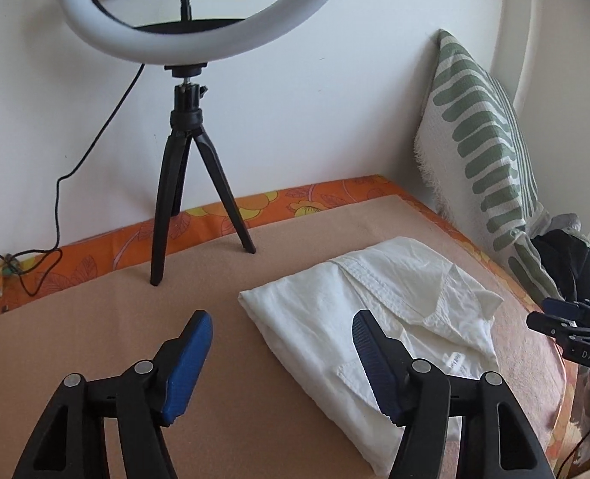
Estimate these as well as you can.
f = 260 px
How far is the spot at pixel (479, 191) from me, looking through this camera? (Unit: centimeters) Answer: Approximately 47.9 cm.
How far away from the viewer does the spot at pixel (282, 29) sit? (Unit: centimeters) Answer: Approximately 16.1 cm.
please estimate depth for the spot at pixel (420, 310)
(Unit: centimeters) Answer: Approximately 24.4 cm.
how far away is the spot at pixel (414, 55) from the camera in this shot
(Unit: centimeters) Answer: Approximately 41.7 cm.
